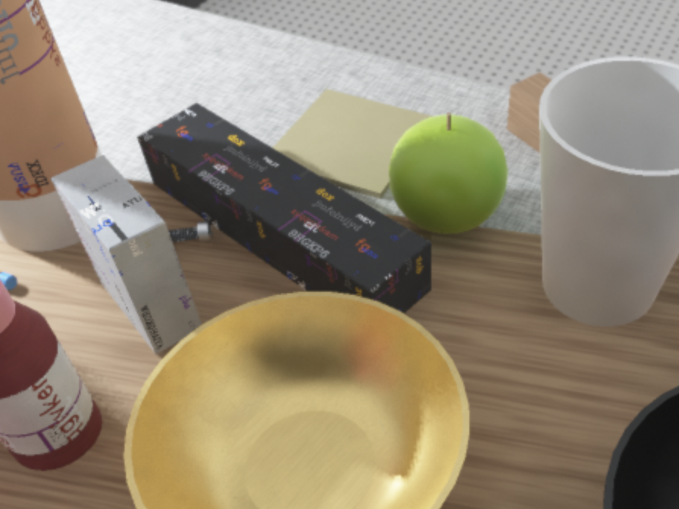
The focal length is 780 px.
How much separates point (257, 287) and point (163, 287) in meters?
0.07

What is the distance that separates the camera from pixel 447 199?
42.8cm

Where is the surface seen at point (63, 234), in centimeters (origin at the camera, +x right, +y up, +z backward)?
(-16.3, 1.1, -48.5)

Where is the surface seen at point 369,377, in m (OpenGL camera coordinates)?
(0.015, -0.061, -0.382)

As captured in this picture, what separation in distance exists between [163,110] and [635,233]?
365 millimetres

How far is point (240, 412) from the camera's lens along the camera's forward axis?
38.2 centimetres

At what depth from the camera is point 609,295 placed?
0.39m

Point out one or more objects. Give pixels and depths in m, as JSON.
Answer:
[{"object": "bowl", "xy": [296, 438], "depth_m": 0.374}, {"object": "cup", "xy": [620, 210], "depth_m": 0.338}, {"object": "box", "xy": [129, 251], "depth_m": 0.376}]

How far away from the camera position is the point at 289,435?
37.5 cm

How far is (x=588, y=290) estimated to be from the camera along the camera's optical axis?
389mm

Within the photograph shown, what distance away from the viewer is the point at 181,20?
676 millimetres

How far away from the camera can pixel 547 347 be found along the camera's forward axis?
0.40 m

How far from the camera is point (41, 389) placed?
0.35 meters
